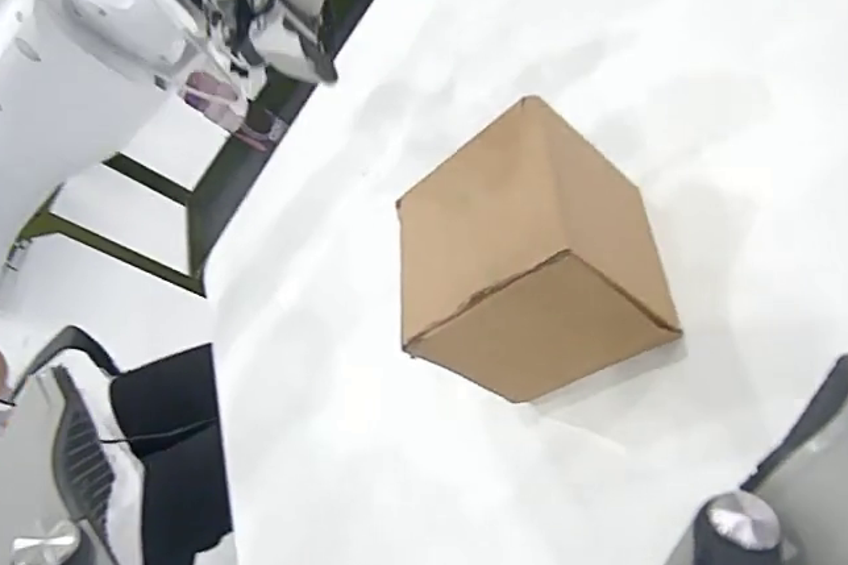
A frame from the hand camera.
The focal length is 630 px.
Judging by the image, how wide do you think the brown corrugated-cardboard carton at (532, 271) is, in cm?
11.4
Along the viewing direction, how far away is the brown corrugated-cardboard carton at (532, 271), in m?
0.218
